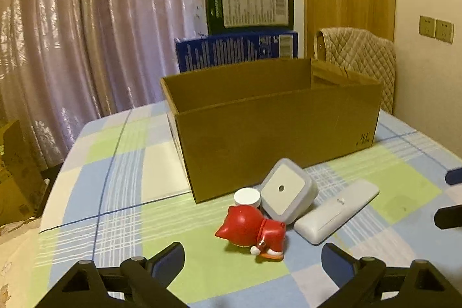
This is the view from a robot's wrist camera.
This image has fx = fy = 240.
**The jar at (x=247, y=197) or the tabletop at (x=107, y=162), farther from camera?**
The tabletop.

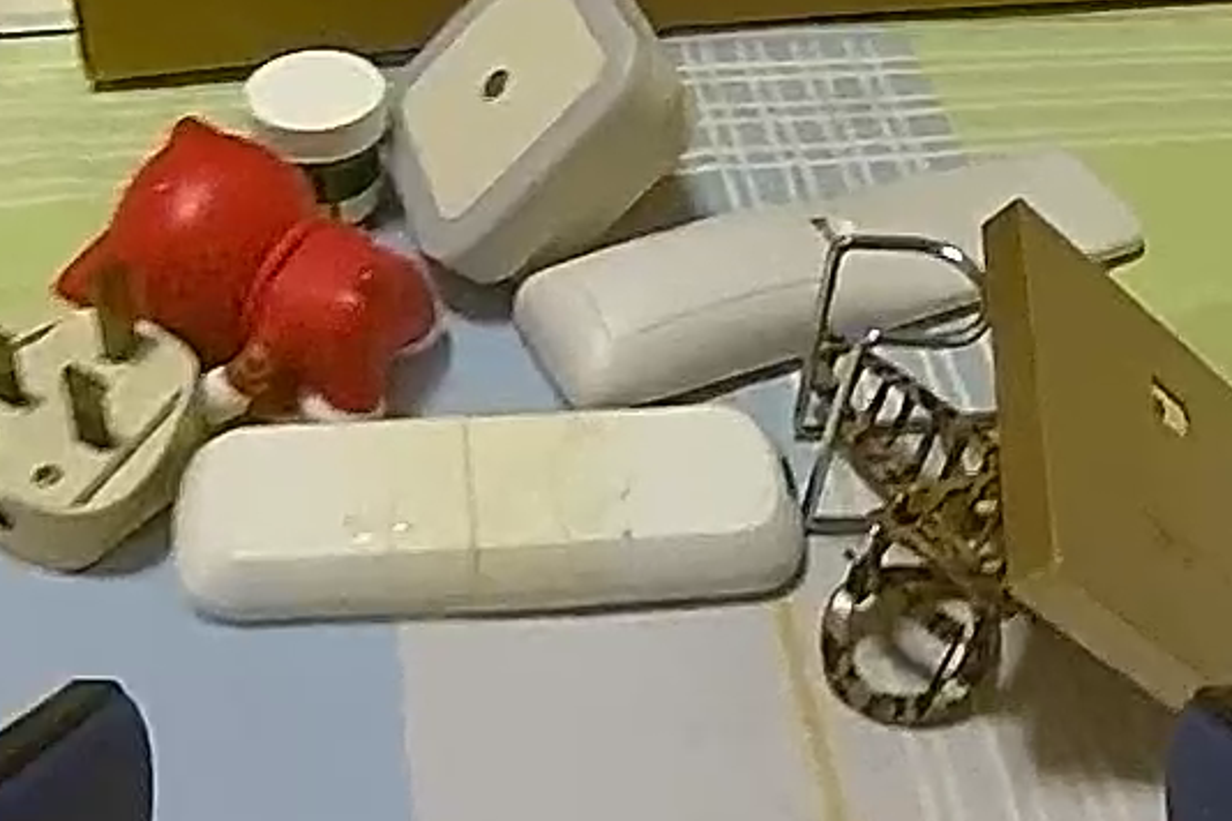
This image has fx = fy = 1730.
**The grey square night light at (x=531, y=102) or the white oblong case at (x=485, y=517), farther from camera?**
The grey square night light.

